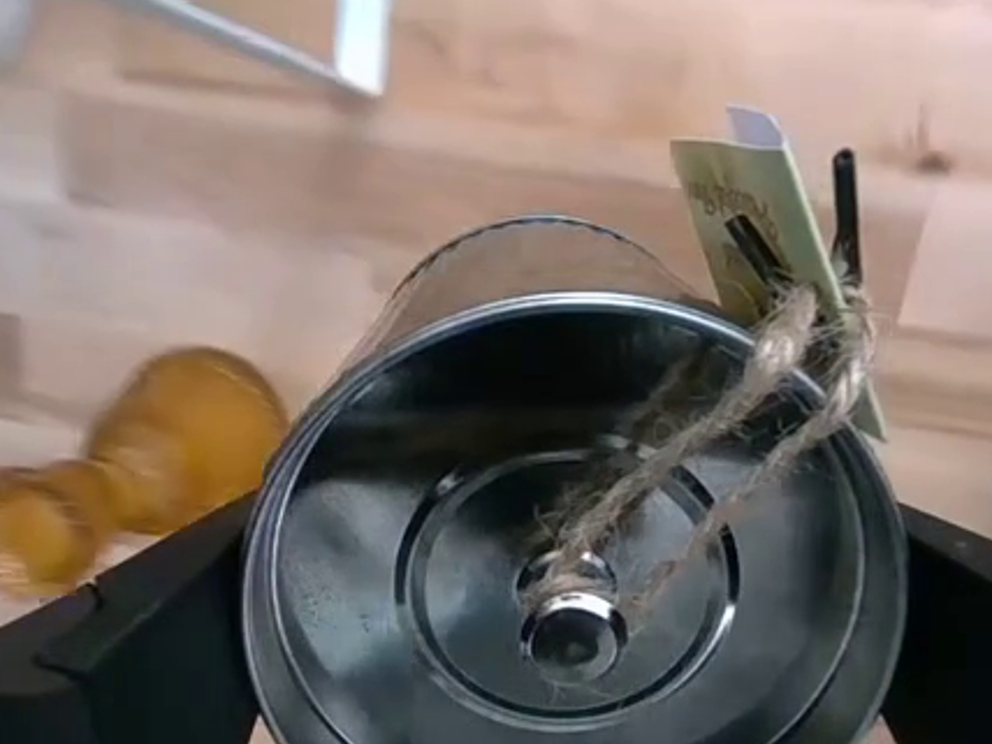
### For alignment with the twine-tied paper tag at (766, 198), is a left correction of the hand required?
No.

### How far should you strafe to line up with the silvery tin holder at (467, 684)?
1.5 cm to the left.

